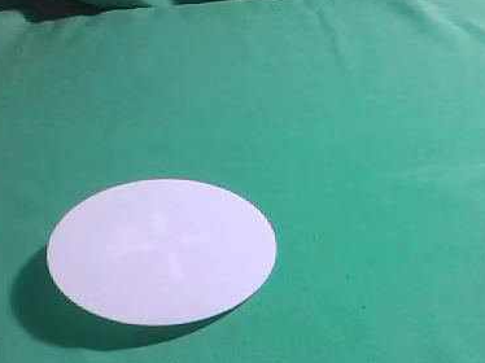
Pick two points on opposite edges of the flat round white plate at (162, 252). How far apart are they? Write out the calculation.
True size ≈ 12.0 cm
Edge pixels: (47, 252), (275, 252)
Size in the image = 275 − 47 = 228 px
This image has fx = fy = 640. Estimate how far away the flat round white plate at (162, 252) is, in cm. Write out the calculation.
Distance = focal length × true size / size in the image = 640 × 12.0 / 228 = 33.7 cm
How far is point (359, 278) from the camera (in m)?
0.33
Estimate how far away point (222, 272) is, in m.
0.33
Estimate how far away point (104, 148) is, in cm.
44.2
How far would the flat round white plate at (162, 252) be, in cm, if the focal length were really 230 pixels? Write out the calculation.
Distance = focal length × true size / size in the image = 230 × 12.0 / 228 = 12.1 cm
